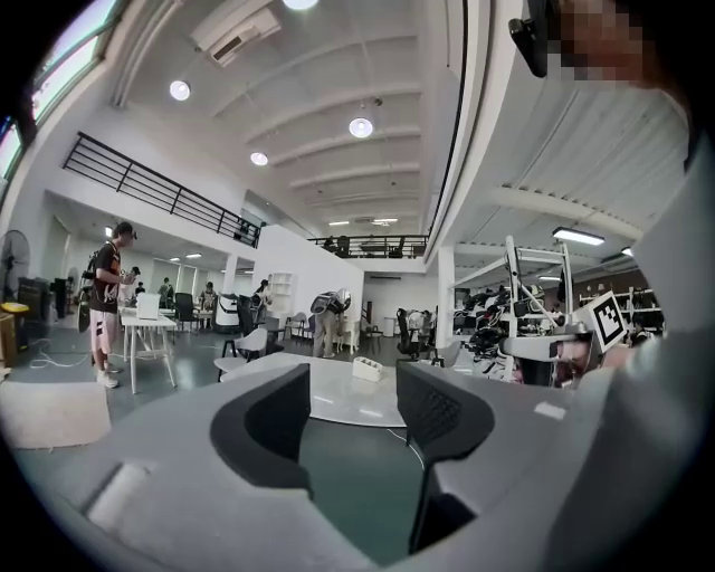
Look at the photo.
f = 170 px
range to pixel (368, 205):
825 centimeters
pixel (392, 190) camera depth:
702 centimeters
depth of pixel (402, 217):
896 centimeters
viewer distance to pixel (248, 170):
485 centimeters
pixel (428, 140) behind pixel (450, 221) (depth):
149 centimeters
pixel (505, 269) depth estimate:
125 centimeters
Euclidean pixel (428, 140)–pixel (505, 269):
474 centimeters
